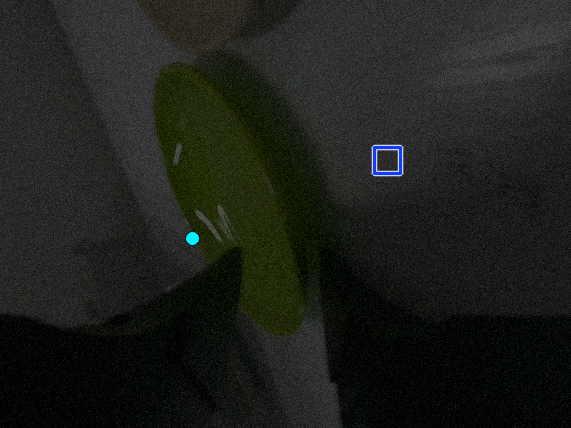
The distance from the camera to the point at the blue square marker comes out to 10.4 cm.
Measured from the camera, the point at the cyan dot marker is 34.7 cm away.
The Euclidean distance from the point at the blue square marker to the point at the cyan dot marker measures 27.8 cm.
